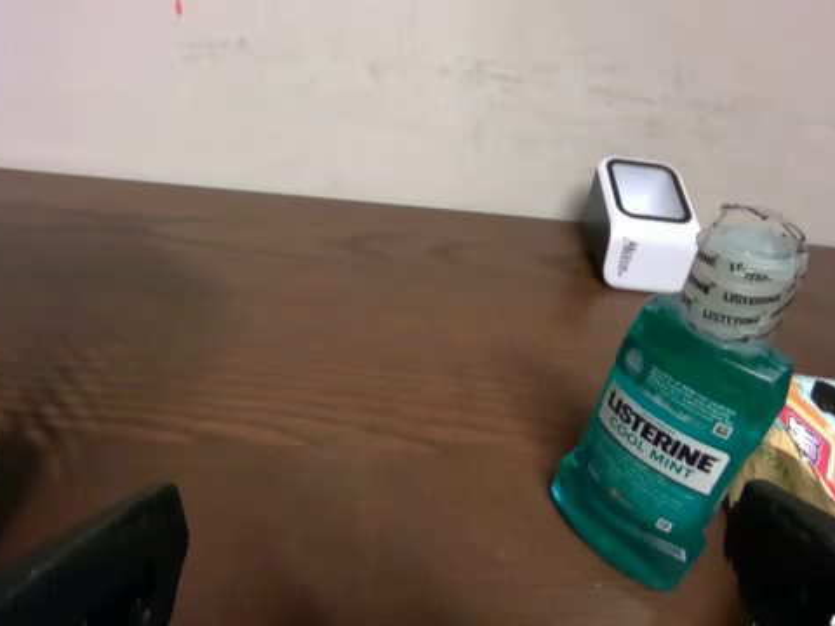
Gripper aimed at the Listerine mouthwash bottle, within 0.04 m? No
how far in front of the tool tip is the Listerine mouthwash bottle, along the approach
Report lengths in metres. 0.113
